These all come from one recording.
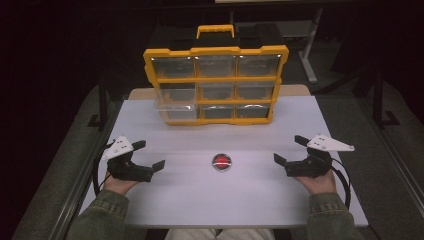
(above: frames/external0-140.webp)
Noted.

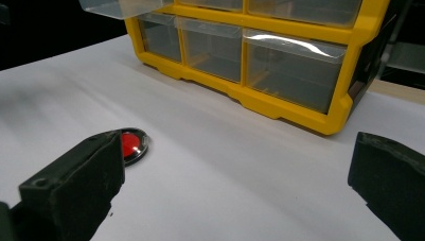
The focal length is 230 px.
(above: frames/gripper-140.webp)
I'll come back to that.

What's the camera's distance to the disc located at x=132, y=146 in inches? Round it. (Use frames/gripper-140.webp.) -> 10
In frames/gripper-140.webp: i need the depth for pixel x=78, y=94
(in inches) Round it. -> 15
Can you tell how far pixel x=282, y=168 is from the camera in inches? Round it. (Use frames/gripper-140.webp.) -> 9
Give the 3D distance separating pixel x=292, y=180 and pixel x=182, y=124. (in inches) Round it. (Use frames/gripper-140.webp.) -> 6
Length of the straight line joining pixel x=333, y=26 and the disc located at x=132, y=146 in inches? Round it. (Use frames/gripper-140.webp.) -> 10
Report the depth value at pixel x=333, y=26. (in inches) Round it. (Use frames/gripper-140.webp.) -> 8
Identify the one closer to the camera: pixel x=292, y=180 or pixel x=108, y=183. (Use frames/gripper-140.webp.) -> pixel x=108, y=183
